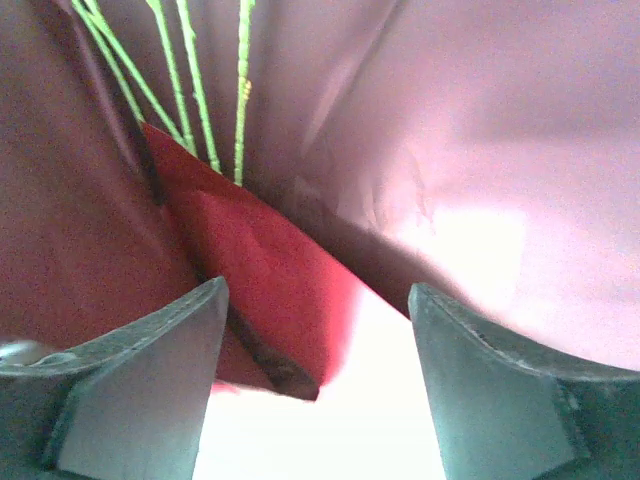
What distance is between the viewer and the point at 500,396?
7.5cm

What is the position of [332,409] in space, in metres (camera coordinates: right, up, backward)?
(0.008, -0.137, -0.313)

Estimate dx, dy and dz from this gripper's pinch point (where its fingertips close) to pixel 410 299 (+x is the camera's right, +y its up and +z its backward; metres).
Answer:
(0.037, -0.005, -0.009)

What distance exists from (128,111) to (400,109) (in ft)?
0.72

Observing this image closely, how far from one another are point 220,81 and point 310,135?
0.07 m

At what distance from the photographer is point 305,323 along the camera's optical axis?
0.949 ft

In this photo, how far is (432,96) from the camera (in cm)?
19.3

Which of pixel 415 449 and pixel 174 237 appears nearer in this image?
pixel 415 449

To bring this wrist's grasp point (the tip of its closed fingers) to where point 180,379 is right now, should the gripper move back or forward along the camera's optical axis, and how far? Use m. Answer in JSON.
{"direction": "back", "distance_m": 0.047}

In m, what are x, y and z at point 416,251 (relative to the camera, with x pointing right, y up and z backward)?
(0.054, -0.008, -0.227)

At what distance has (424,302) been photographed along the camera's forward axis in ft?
0.43

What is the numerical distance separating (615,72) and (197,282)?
290 millimetres

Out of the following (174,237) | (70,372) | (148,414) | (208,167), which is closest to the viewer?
(70,372)

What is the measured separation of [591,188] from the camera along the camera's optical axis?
0.17m

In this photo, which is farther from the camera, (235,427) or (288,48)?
(235,427)

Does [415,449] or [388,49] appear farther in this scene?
[415,449]

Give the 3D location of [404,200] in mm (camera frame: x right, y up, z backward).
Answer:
(46, 21, -219)

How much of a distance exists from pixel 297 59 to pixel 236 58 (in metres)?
0.05

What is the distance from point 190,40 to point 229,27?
3.5cm

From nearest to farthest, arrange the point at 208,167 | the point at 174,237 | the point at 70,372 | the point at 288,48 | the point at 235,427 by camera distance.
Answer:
the point at 70,372 → the point at 288,48 → the point at 208,167 → the point at 174,237 → the point at 235,427

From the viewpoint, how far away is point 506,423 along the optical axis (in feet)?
0.24

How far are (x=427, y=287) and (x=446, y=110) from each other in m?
0.10

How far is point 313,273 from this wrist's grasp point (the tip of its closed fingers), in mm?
119

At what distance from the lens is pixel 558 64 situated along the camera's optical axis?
0.16 m

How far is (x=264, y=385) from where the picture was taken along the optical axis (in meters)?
0.30

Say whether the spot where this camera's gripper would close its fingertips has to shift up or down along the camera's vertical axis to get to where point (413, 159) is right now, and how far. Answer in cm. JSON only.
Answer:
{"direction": "up", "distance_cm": 6.1}

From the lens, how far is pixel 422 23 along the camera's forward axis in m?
0.18
